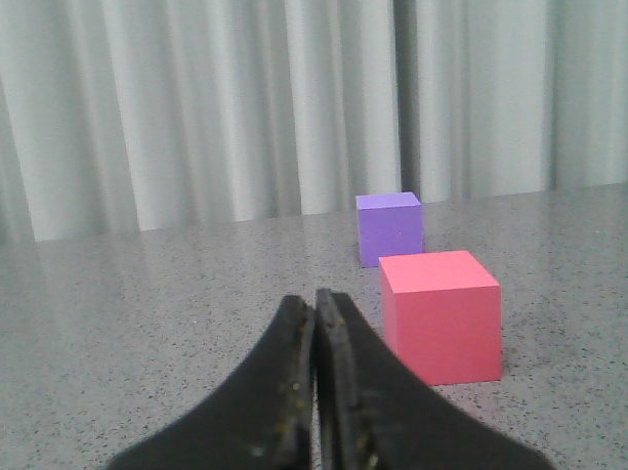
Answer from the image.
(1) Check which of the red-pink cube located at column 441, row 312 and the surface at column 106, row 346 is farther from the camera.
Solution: the surface at column 106, row 346
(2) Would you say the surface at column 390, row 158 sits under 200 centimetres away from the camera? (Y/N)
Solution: Y
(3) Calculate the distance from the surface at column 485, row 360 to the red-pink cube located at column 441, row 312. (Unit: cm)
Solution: about 4.1 centimetres
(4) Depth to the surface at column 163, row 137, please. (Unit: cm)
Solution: about 69.5 centimetres
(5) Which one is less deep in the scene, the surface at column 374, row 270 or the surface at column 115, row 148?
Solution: the surface at column 374, row 270
